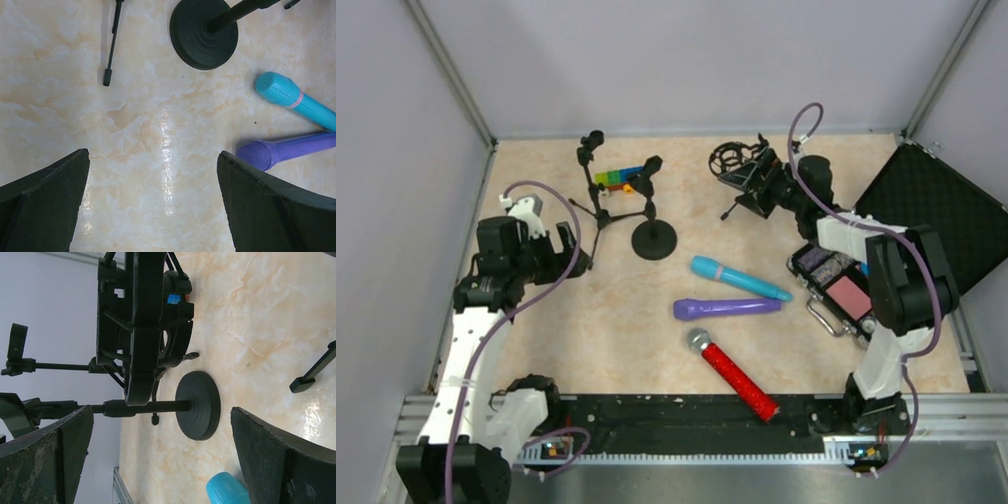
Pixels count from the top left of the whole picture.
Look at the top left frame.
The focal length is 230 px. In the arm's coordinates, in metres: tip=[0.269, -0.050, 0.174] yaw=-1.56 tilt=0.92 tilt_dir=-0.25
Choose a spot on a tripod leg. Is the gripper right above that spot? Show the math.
Tripod leg: pixel (107, 77)
Going straight down, the gripper lands at: (110, 142)
Error right in the picture ≈ -0.007 m
Error up in the picture ≈ 0.082 m
Picture right, in the arm's axes = (cos(yaw), sin(yaw)) = (cos(-1.56), sin(-1.56)) = (0.011, -1.000)
Picture up, in the arm's axes = (-sin(yaw), cos(yaw)) = (1.000, 0.011)
Move = error right · picture right + error up · picture up = -0.007 · (0.011, -1.000) + 0.082 · (1.000, 0.011) = (0.082, 0.008) m
New position = tip + move = (0.269, -0.050) + (0.082, 0.008) = (0.351, -0.042) m
Distance to move = √(0.082² + 0.008²) = 0.082 m
Lined up (within 0.02 m)? 0.082 ≥ 0.02, so no
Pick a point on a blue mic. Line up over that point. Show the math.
Blue mic: pixel (301, 102)
Going straight down, the gripper lands at: (110, 142)
Error right in the picture ≈ 0.300 m
Error up in the picture ≈ 0.063 m
Picture right, in the arm's axes = (cos(yaw), sin(yaw)) = (cos(-1.56), sin(-1.56)) = (0.011, -1.000)
Picture up, in the arm's axes = (-sin(yaw), cos(yaw)) = (1.000, 0.011)
Move = error right · picture right + error up · picture up = 0.300 · (0.011, -1.000) + 0.063 · (1.000, 0.011) = (0.066, -0.299) m
New position = tip + move = (0.269, -0.050) + (0.066, -0.299) = (0.335, -0.349) m
Distance to move = √(0.066² + (-0.299)²) = 0.306 m
Already lined up (within 0.02 m)? 0.306 ≥ 0.02, so no
